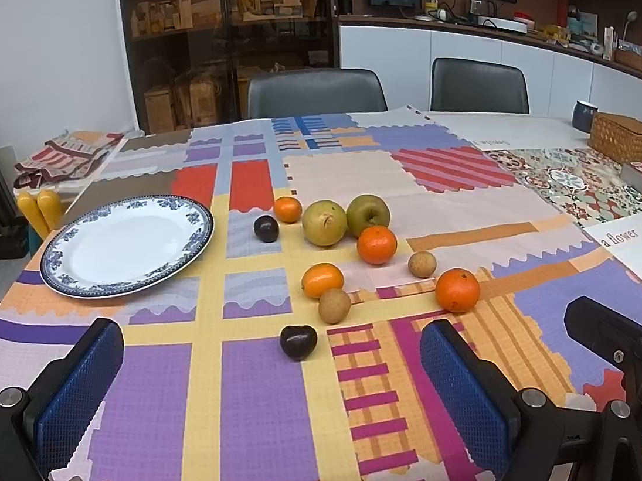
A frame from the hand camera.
In camera coordinates, the green apple seen at [364, 211] has a depth of 37 centimeters.
The range from the camera to the kiwi seen at [332, 303] is 28 centimeters.
The true width of the small orange seen at [374, 242] is 4 centimeters.
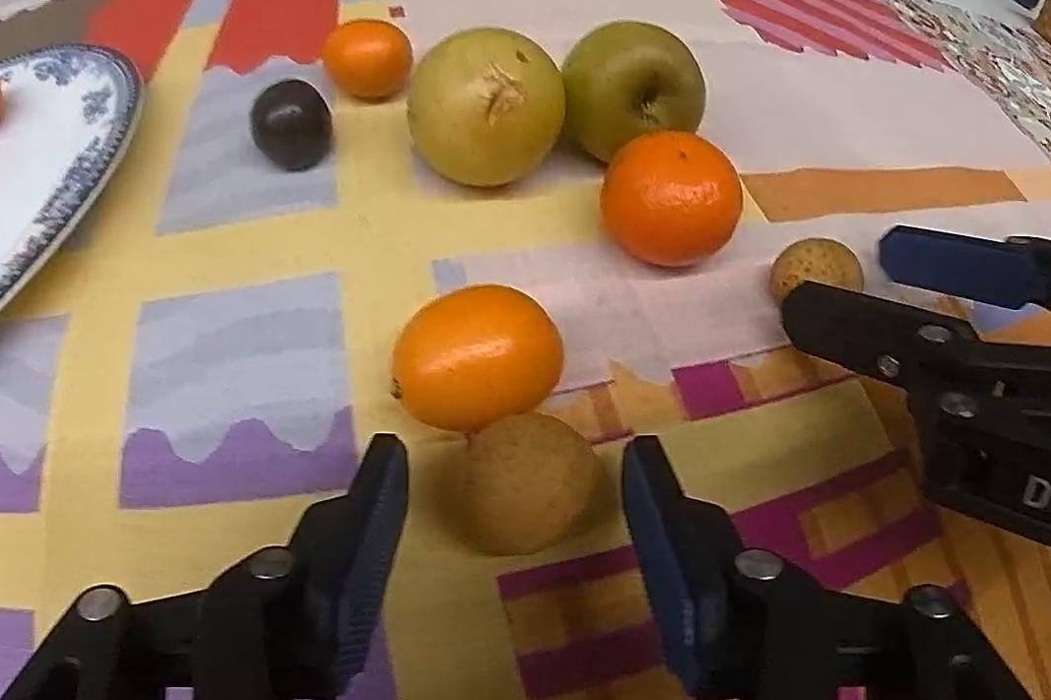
In camera coordinates, the blue-and-white plate seen at [4, 212] has a depth of 16 centimeters.
The range from the camera to the small brown fruit seen at [529, 474] is 11 centimeters.
The true width of the small brown fruit seen at [529, 474] is 3 centimeters.
